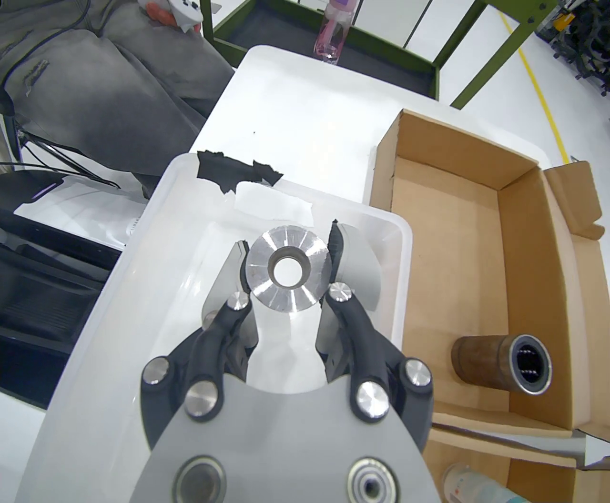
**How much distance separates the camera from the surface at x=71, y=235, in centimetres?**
~44.5 centimeters.

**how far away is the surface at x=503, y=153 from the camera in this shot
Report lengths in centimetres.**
~28.3 centimeters.

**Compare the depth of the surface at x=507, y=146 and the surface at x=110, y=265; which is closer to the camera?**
The surface at x=507, y=146.

